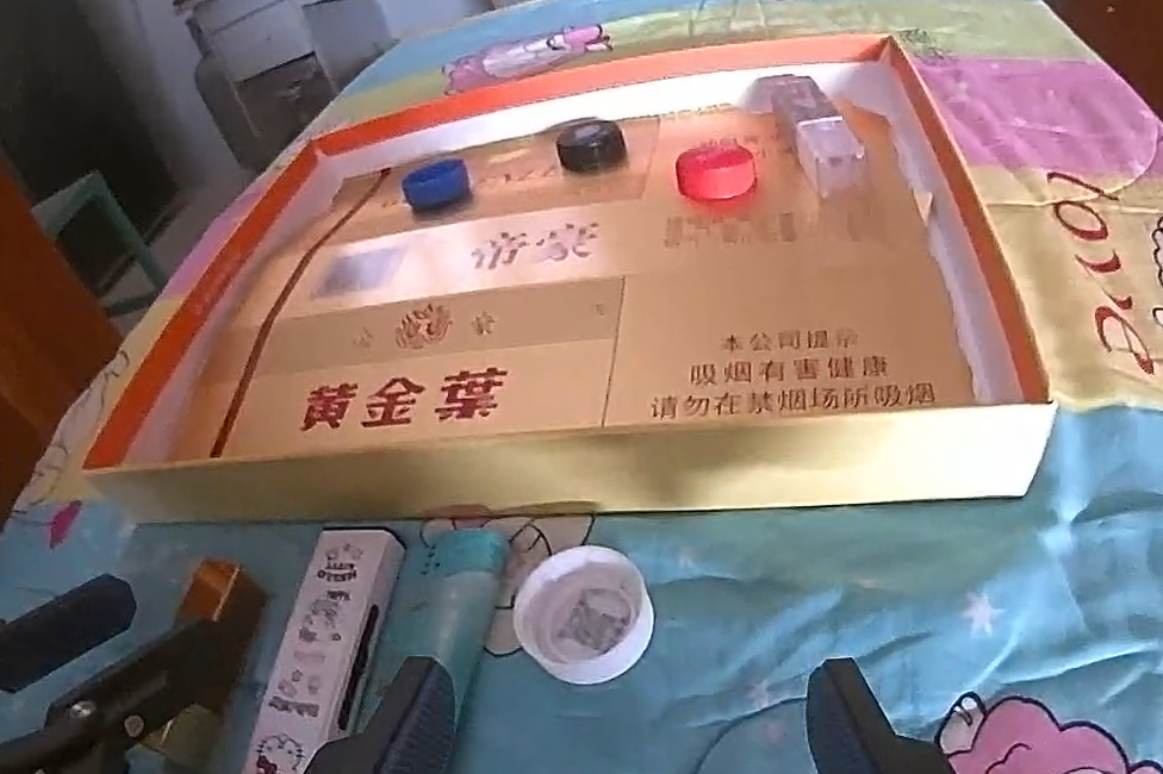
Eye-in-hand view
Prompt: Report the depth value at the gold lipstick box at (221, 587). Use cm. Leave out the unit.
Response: 18.4

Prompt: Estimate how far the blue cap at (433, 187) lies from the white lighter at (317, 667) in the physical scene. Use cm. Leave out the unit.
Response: 21.4

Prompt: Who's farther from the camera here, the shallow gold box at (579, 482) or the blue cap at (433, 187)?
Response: blue cap

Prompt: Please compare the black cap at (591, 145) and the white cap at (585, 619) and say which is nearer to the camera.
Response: white cap

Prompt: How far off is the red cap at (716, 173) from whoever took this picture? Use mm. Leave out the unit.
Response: 250

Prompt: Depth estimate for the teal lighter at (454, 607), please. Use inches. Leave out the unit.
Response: 6.7

